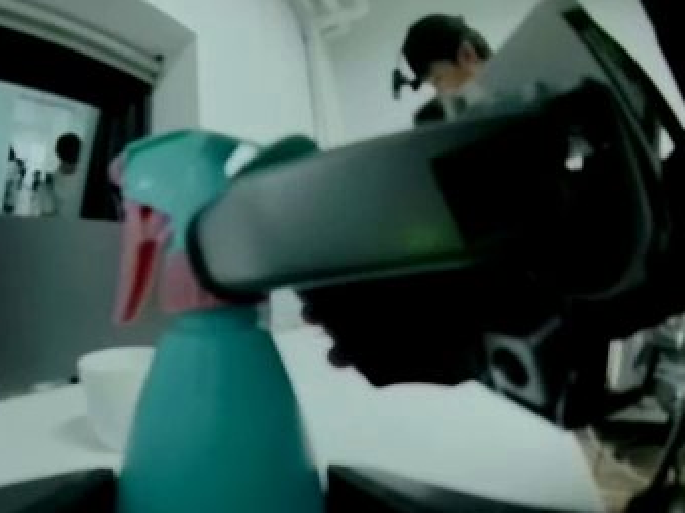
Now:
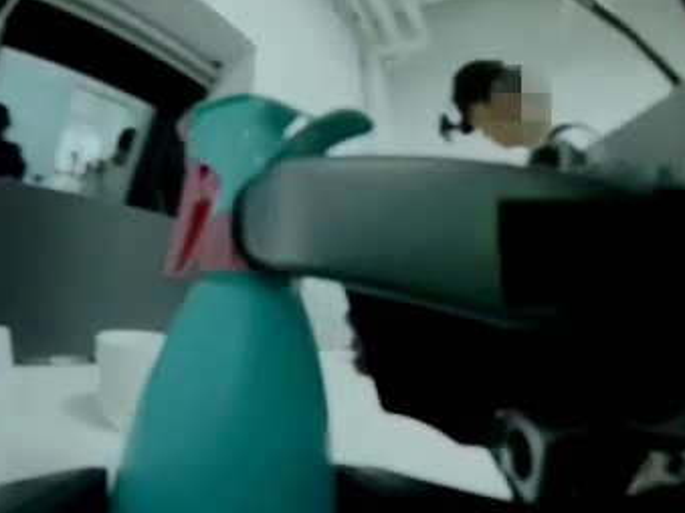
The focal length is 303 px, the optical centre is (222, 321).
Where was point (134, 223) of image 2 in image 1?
[93, 235]
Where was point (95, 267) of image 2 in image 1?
[63, 287]
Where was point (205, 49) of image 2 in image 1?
[144, 44]
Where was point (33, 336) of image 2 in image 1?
[11, 366]
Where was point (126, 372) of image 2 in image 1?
[114, 390]
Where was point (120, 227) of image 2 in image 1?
[80, 242]
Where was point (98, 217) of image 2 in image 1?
[56, 235]
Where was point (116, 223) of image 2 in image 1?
[75, 238]
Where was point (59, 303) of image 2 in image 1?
[32, 329]
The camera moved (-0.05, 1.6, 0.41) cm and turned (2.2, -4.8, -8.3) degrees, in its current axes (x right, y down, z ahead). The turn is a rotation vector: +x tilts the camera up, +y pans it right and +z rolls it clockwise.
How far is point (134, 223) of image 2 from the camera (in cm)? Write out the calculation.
In image 1: (93, 235)
Lens distortion: too large to triangulate
Depth ~ 45.4 cm
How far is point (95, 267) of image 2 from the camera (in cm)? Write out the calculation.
In image 1: (63, 287)
Lens distortion: too large to triangulate
Depth ~ 42.4 cm
